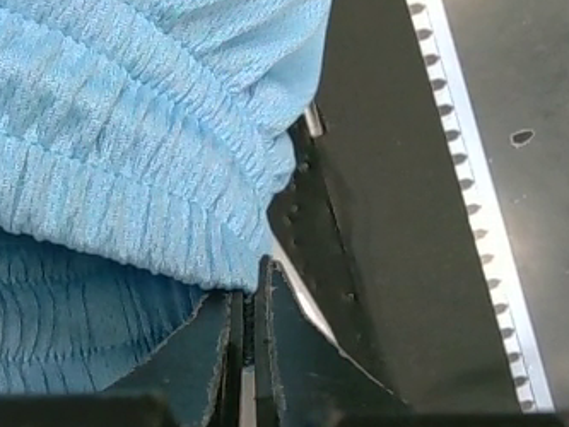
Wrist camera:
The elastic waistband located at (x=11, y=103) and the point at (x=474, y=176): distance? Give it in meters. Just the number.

0.211

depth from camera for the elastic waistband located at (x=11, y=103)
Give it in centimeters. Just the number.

11.4

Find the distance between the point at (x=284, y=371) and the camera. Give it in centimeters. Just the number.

8.7

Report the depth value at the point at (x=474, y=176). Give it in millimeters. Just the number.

283

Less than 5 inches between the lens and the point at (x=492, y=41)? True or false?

False.

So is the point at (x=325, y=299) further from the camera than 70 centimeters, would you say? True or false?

False.

